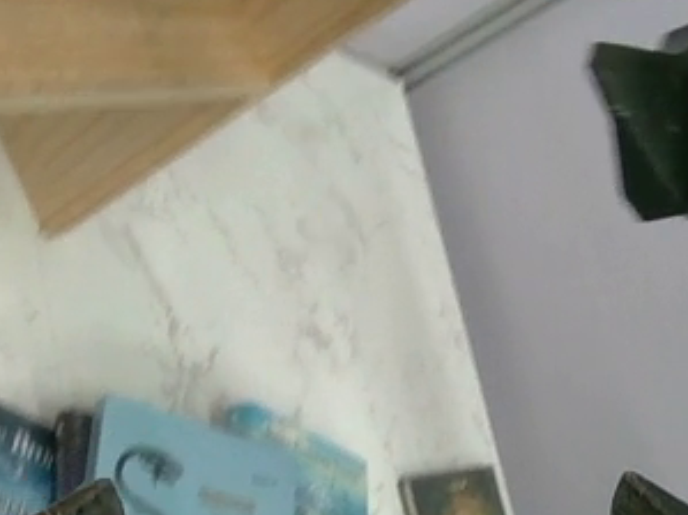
Prompt: The point at x=357, y=24 or the point at x=613, y=189, which one's closer?
Response: the point at x=357, y=24

Prompt: Is the point at x=624, y=173 less than 50 cm away from where the picture was taken? (Y/N)
Response: Y

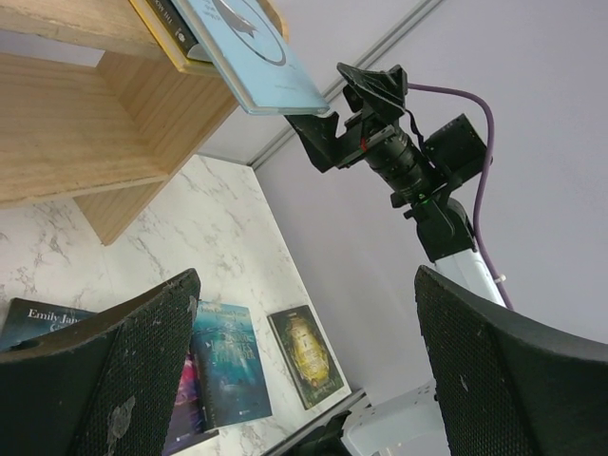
Prompt: The point at x=196, y=396 or the point at x=25, y=27, which one's closer?
Response: the point at x=25, y=27

Prompt: Is the point at x=213, y=284 less than 200 cm away from where the picture was taken? (Y/N)
Response: Y

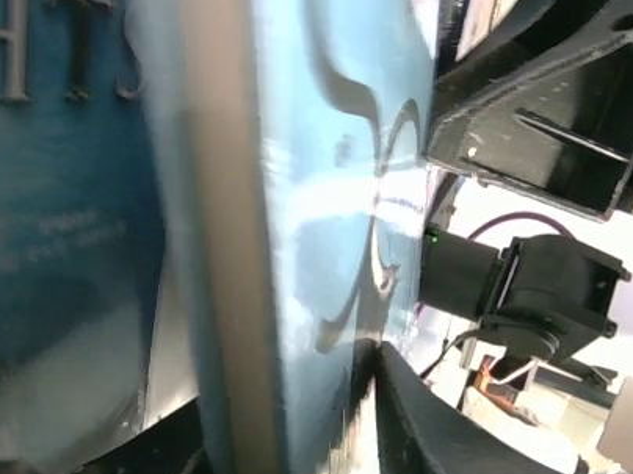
Prompt: The point at x=608, y=138 or the point at x=49, y=341, which one's closer?
Response: the point at x=49, y=341

Prompt: Is the point at x=317, y=190 less than 5 cm away from where the picture was taken? (Y/N)
Response: N

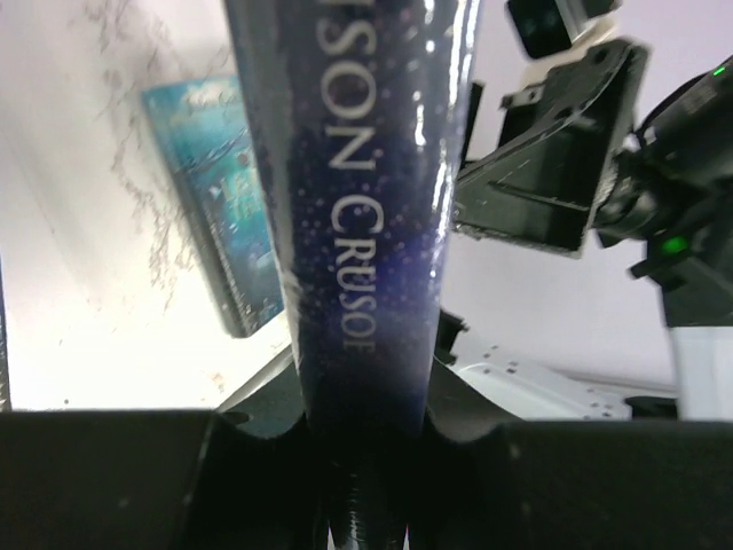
Prompt: The point at x=128, y=273 or the point at x=507, y=351, which one's closer?
Response: the point at x=128, y=273

Prompt: Is the point at x=576, y=207 less than 40 cm away from where the picture was taken? (Y/N)
Response: Y

